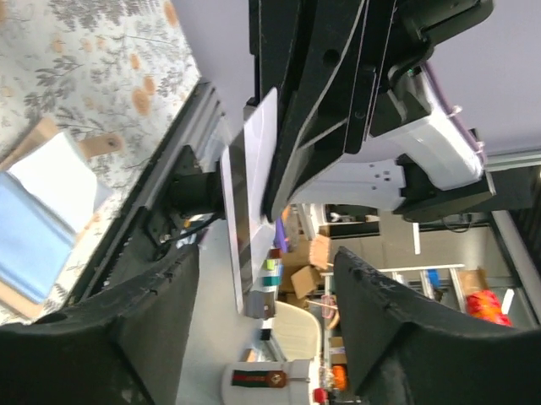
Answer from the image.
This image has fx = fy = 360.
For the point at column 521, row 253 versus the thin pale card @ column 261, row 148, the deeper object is the point at column 521, row 253.
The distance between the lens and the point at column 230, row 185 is 0.129 m.
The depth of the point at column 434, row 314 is 0.078 m.
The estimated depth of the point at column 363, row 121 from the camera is 0.206 m.
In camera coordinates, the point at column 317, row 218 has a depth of 1.567 m.
